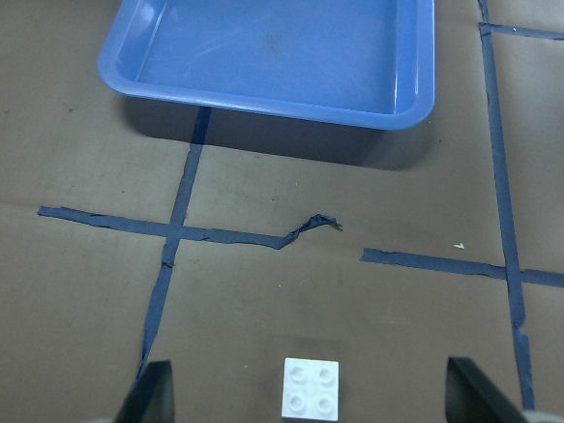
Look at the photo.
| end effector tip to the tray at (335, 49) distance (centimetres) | 31.8 |
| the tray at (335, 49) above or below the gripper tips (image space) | above |
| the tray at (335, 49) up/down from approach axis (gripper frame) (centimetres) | up 17.2 |
